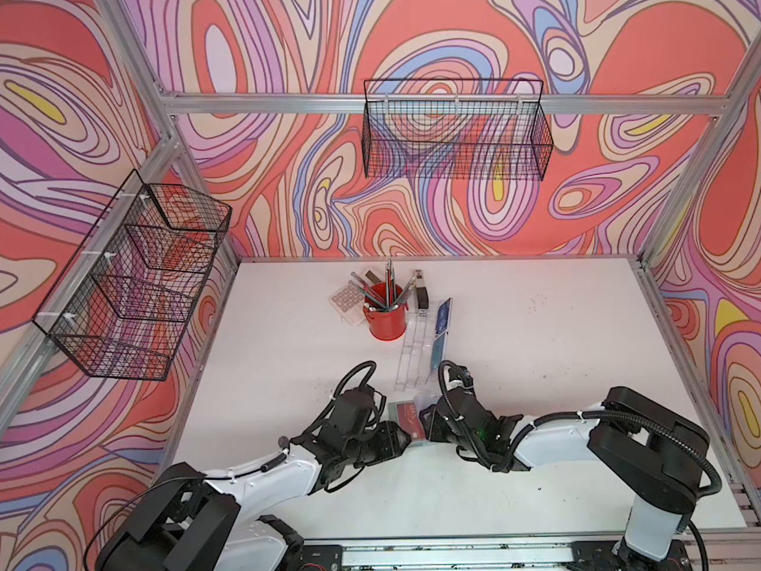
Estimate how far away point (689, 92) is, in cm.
93.6
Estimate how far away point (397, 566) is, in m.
0.76
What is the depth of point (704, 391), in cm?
103.3
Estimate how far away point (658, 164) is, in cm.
107.2
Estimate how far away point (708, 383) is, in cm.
103.0
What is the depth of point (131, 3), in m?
0.79
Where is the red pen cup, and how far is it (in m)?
(386, 314), 1.028 m
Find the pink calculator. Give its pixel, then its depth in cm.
(348, 300), 112.2 cm
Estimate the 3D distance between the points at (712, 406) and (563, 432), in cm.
65.4
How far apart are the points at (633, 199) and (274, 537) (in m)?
1.12
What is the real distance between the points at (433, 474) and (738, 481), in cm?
62.7
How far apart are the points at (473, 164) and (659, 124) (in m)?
0.43
